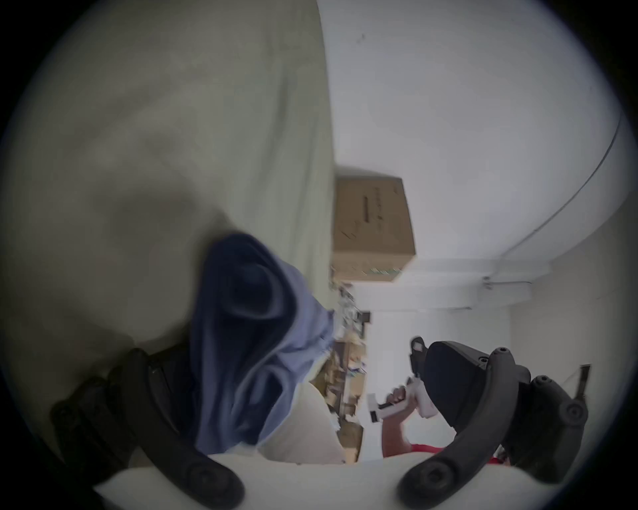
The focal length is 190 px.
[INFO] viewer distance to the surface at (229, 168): 11.1 centimetres
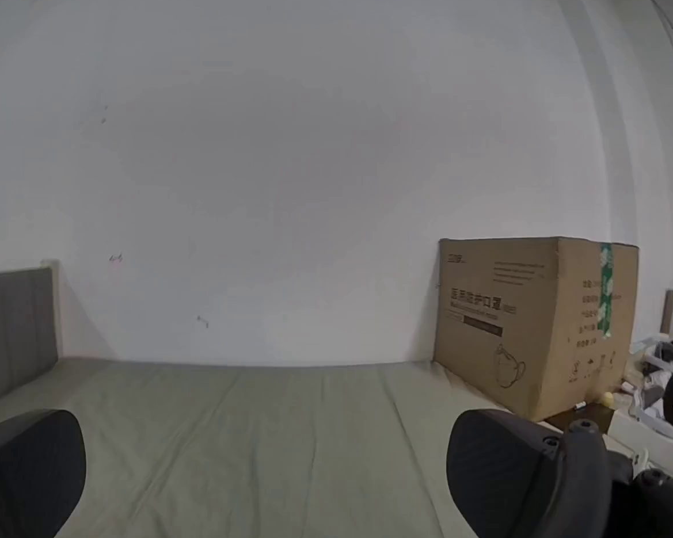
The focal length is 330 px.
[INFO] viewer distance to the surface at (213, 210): 108.2 centimetres
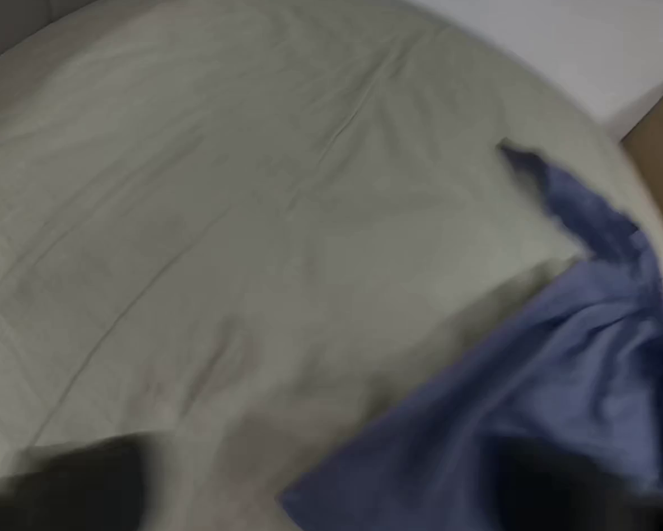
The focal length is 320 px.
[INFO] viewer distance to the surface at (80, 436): 9.8 centimetres
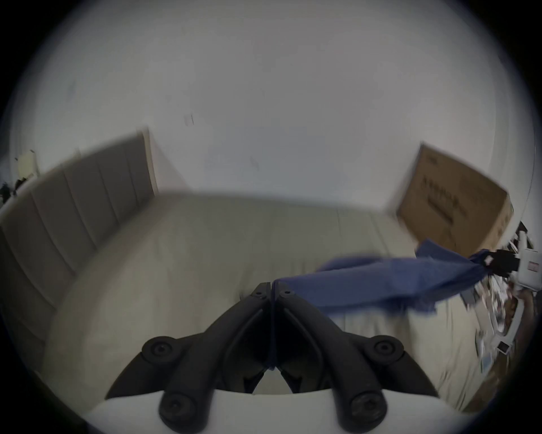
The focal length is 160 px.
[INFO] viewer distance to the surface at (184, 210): 61.3 centimetres
